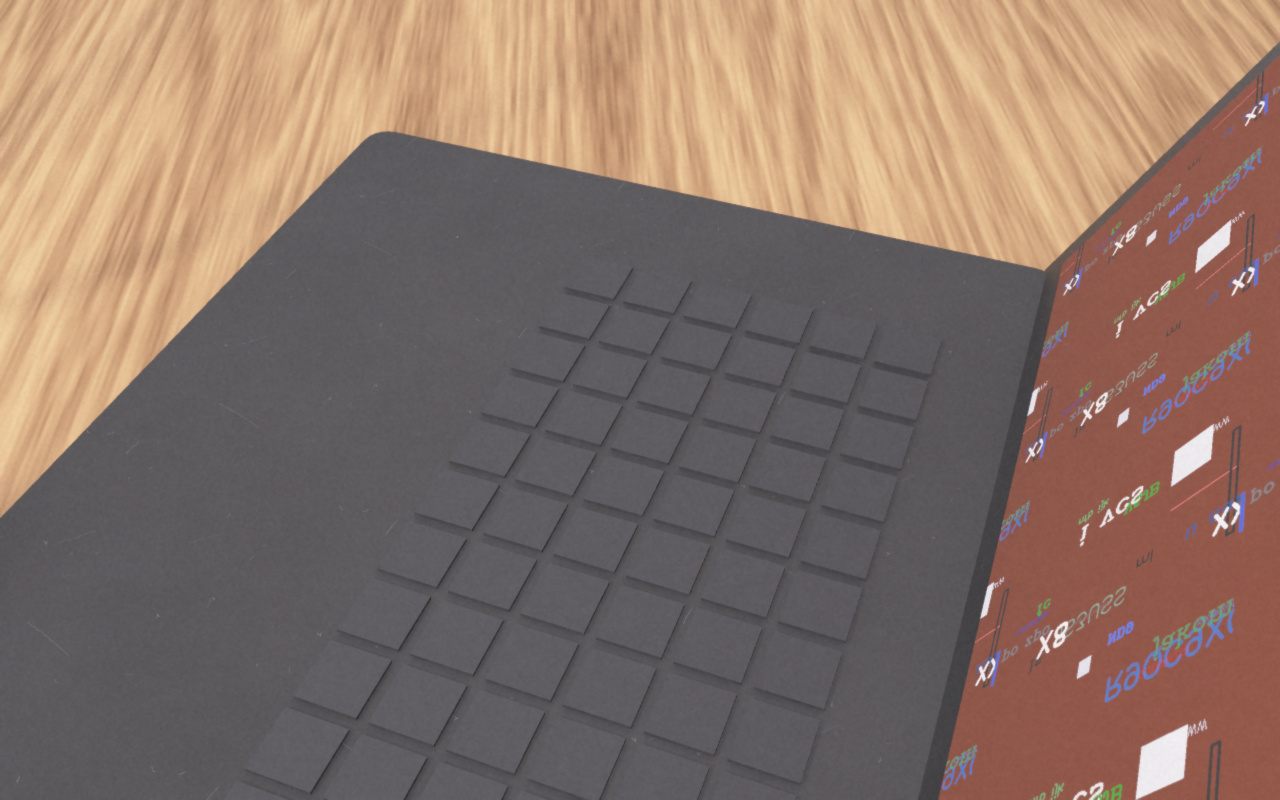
depth to the point at (716,334): 14.5 in
nearest pick (the point at (928,303), the point at (986,125)): the point at (928,303)
the point at (611,326) range from camera: 14.6 in
depth at the point at (351,413): 13.7 in
estimated depth of the point at (962,423): 13.5 in
the point at (978,566) to the point at (716,334) dist: 4.1 in
point-to-point distance the point at (928,303)–the point at (986,125): 4.8 in
